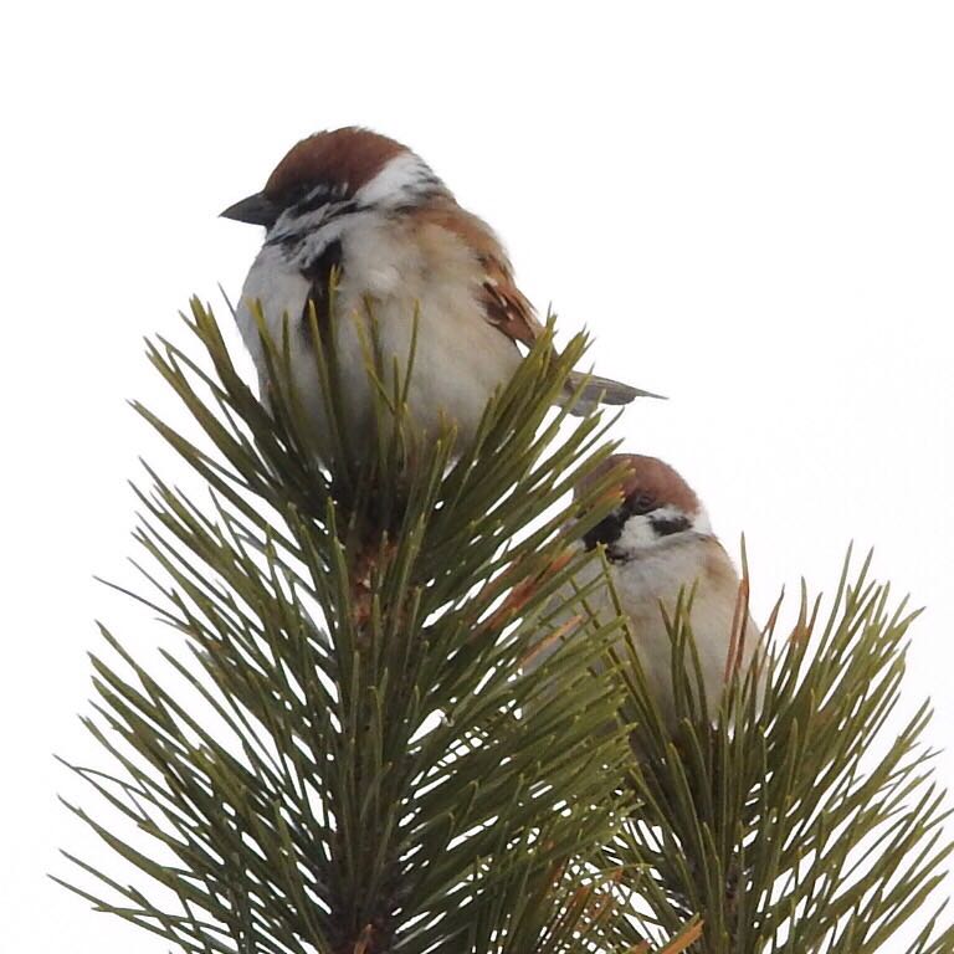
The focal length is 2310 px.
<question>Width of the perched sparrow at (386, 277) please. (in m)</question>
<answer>0.052</answer>
